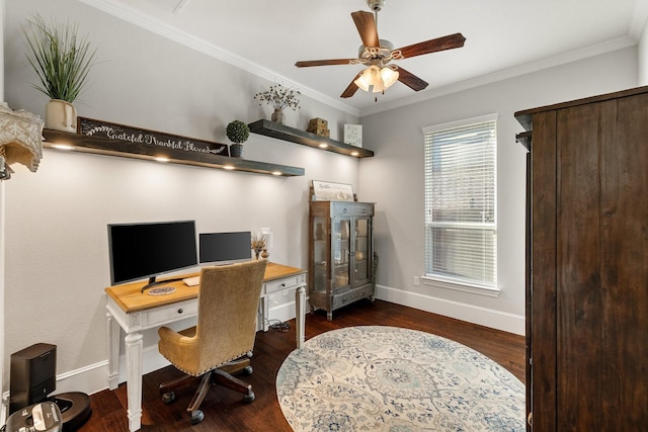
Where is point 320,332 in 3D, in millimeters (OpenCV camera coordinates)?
(-40, 1305, 3215)

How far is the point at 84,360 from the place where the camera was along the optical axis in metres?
2.12

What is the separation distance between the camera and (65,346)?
204 centimetres

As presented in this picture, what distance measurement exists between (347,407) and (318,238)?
2.05m

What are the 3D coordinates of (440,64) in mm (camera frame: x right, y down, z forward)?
(1270, -1649, 3115)

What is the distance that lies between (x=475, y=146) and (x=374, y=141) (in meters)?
1.47

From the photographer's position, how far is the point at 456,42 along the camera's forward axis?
6.13ft

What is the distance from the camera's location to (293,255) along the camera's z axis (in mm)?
3637

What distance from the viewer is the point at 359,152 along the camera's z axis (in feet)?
13.9

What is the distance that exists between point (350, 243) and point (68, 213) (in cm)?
287

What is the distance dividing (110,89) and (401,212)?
352 cm

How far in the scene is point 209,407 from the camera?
1982mm

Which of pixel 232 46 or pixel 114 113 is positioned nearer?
pixel 114 113

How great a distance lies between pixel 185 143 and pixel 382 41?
1867 millimetres

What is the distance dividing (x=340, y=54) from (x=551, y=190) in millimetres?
2445

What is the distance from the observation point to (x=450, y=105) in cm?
371

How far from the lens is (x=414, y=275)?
4.03 meters

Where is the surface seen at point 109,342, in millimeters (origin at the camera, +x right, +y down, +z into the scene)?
(-1612, 953, 2160)

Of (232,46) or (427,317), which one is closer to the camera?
(232,46)

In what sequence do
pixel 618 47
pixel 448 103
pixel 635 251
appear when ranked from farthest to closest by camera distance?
pixel 448 103, pixel 618 47, pixel 635 251

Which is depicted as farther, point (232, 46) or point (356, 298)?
point (356, 298)

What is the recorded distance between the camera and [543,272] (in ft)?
3.84

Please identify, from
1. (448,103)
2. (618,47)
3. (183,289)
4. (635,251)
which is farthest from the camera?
(448,103)
